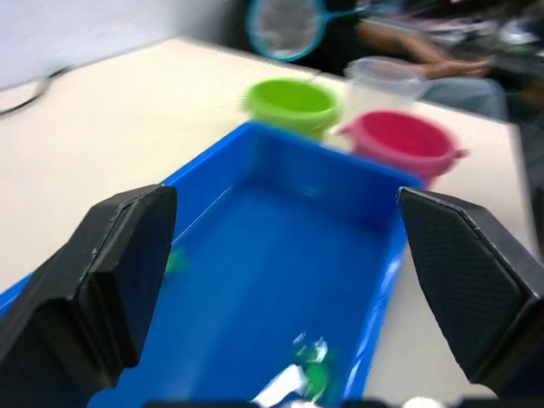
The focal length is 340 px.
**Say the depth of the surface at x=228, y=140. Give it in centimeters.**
The surface at x=228, y=140 is at a depth of 33.3 cm.

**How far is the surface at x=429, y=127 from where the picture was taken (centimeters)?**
The camera sees the surface at x=429, y=127 at a depth of 39.5 cm.

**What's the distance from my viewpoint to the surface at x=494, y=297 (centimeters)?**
The distance from the camera to the surface at x=494, y=297 is 6.2 cm.

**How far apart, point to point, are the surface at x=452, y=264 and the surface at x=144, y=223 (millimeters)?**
Going straight from the surface at x=452, y=264 to the surface at x=144, y=223 covers 68 mm.

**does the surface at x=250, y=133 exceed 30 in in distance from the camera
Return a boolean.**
false

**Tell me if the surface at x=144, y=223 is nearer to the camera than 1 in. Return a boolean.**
false

